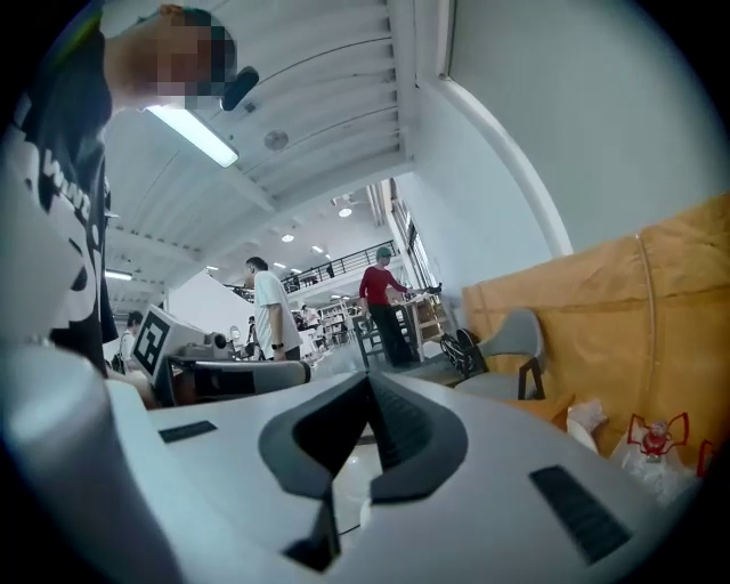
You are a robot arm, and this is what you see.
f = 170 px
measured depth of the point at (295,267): 4.56 m
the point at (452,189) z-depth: 1.37 m
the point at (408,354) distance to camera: 2.29 m
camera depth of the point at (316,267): 4.50 m
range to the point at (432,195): 1.83 m
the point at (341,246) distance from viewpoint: 4.42 m
